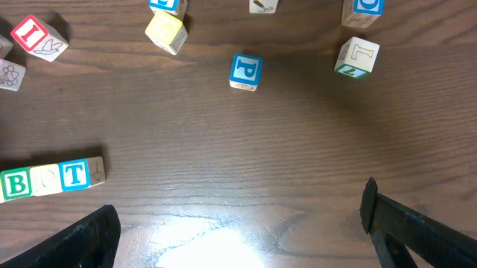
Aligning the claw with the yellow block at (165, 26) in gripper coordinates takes 0.075m to the left and 0.068m up.
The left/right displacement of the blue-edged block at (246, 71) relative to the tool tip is 0.009m to the right.
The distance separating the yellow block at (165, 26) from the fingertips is 0.226m.
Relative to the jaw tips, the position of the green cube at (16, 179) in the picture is higher.
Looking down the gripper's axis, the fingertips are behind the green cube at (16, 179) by 0.130m.
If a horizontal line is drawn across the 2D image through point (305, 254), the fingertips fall above it.
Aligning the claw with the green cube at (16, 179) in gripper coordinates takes 0.226m to the left and 0.074m down.
